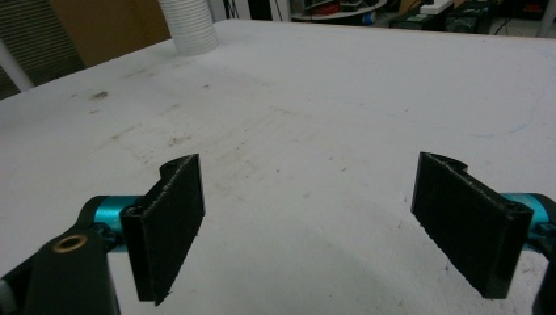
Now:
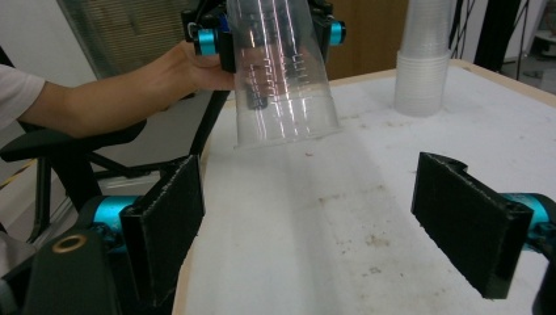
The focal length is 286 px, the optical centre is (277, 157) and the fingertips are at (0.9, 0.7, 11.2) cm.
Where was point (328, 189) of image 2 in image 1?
[121, 127]
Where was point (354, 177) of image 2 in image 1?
[148, 109]
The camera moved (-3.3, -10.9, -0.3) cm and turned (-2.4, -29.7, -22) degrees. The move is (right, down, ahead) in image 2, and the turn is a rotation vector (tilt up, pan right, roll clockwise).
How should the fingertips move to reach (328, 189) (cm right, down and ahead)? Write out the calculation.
Match in image 1: (121, 127)
Lens distortion: small
Corrected for the turn = (121, 127) rotated by (2.4, 29.7, 22) degrees = (300, 95)
Shift in y = 95 − 189 = -94 px
Pixels from centre = 95 − 157 = -62 px
Depth = (focal length × move down − pixels from centre × move ahead) / shift = (286 × (-10.9) − (-62) × (-0.3)) / (-94) = (-3117.4 − 18.6) / (-94) = -3136 / (-94) = 33.4 cm
Right of the camera = (x − centre x) × depth / focal length = (328 − 277) × 33.4 / 286 = 6.0 cm
Down from the camera = (y − centre y) × depth / focal length = (189 − 157) × 33.4 / 286 = 3.7 cm
Offset = (right, down, depth) − fingertips = (6.0, 3.7, 33.4) − (0.9, 0.7, 11.2) = (5.1, 3.0, 22.2) cm
Between the fingers? no
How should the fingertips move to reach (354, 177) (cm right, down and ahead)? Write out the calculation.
Match in image 1: (148, 109)
Lens distortion: small
Corrected for the turn = (148, 109) rotated by (2.4, 29.7, 22) degrees = (328, 86)
Shift in y = 86 − 177 = -91 px
Pixels from centre = 86 − 157 = -71 px
Depth = (focal length × move down − pixels from centre × move ahead) / shift = (286 × (-10.9) − (-71) × (-0.3)) / (-91) = (-3117.4 − 21.3) / (-91) = -3138.7 / (-91) = 34.5 cm
Right of the camera = (x − centre x) × depth / focal length = (354 − 277) × 34.5 / 286 = 9.3 cm
Down from the camera = (y − centre y) × depth / focal length = (177 − 157) × 34.5 / 286 = 2.4 cm
Offset = (right, down, depth) − fingertips = (9.3, 2.4, 34.5) − (0.9, 0.7, 11.2) = (8.4, 1.7, 23.3) cm
Between the fingers? no
